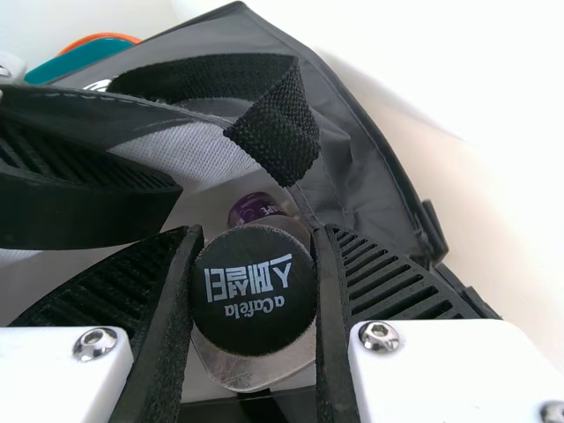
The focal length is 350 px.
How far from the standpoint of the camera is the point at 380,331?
6.6 centimetres

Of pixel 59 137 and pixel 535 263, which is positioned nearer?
pixel 59 137

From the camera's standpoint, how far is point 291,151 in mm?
125

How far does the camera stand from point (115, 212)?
10.9 cm

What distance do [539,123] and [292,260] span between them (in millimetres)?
337

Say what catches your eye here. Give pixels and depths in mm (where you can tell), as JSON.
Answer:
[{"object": "purple-topped can", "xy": [255, 208]}, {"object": "bottle", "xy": [253, 290], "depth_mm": 97}]

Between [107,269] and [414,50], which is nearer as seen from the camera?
[107,269]

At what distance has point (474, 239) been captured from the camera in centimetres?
33.8

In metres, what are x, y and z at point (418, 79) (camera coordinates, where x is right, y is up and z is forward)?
(0.153, 0.148, 0.388)

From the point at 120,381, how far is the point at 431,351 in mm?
55

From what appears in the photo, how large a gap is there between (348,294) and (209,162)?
0.284 feet

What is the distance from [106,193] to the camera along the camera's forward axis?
10.3cm

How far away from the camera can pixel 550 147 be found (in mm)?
328

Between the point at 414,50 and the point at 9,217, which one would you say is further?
the point at 414,50

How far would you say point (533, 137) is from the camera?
333 mm

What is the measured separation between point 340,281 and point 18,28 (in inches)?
35.30

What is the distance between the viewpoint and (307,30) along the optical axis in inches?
18.30

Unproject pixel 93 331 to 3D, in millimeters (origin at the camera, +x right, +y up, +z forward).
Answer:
(-35, -23, 64)
